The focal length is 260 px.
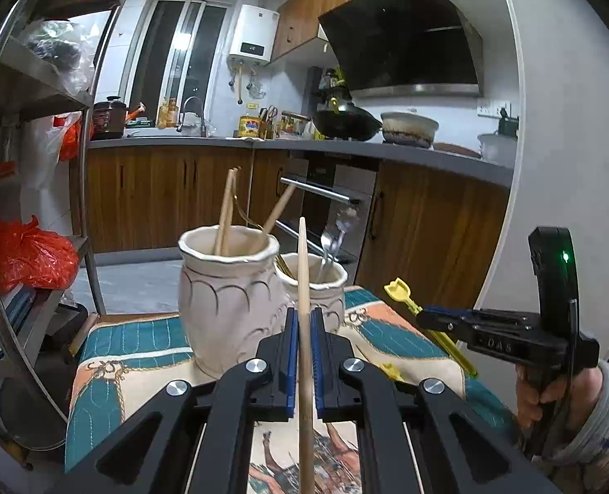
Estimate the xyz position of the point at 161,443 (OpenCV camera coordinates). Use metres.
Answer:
(-0.035, 0.048, 0.041)

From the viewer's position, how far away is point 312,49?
1359 millimetres

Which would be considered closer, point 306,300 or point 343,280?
point 306,300

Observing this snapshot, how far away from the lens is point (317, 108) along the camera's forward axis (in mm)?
1820

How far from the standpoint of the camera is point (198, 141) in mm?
1336

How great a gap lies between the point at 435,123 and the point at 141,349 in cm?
108.9

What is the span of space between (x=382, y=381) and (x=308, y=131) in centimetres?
194.2

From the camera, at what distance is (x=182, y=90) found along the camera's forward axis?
1.674 m

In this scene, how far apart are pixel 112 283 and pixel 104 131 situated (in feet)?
3.031

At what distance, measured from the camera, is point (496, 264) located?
0.354m

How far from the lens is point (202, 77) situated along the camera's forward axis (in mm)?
1716

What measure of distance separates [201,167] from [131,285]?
0.810 metres

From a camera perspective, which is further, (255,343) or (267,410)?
(255,343)

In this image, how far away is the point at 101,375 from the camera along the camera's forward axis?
167mm

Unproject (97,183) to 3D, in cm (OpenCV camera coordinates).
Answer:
(-120.5, -38.6, 108.6)

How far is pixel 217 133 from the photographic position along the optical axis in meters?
1.846

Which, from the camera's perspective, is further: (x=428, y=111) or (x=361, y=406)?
(x=428, y=111)

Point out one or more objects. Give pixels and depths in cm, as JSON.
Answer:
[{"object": "patterned cloth", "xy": [140, 352], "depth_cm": 21.3}, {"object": "wooden chopstick", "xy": [304, 273], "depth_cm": 15.2}, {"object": "white double ceramic utensil holder", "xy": [226, 309], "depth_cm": 18.0}]
